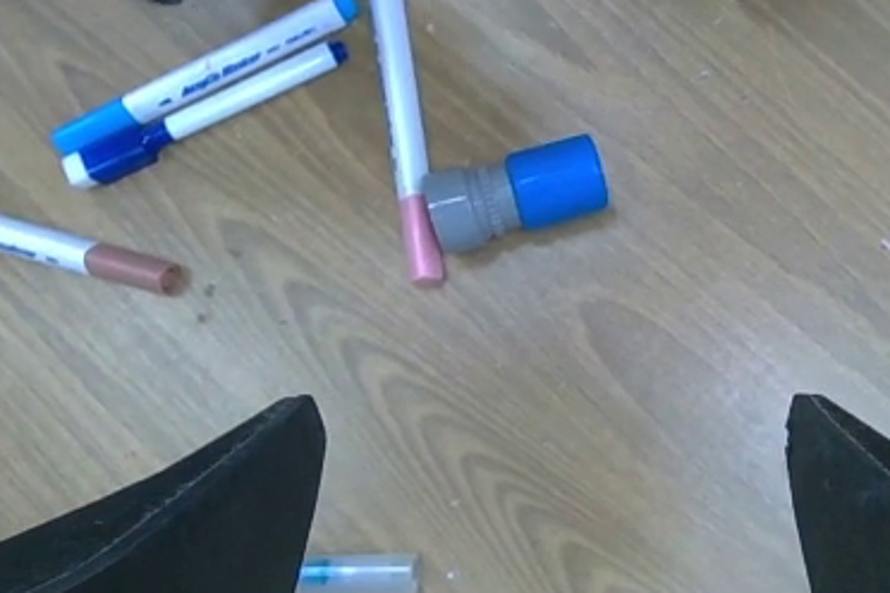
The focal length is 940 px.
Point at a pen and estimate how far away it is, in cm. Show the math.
Pixel: (324, 15)
Endpoints: (59, 147), (355, 1)
Apparent size = √((355 − 59)² + (147 − 1)²) = 330 px
Physical size ≈ 12.2 cm
Distance from the camera = focal length × physical size ÷ apparent size = 940 × 12.2 ÷ 330 = 34.8 cm
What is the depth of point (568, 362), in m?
0.339
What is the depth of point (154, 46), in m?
0.359
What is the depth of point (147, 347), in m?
0.345
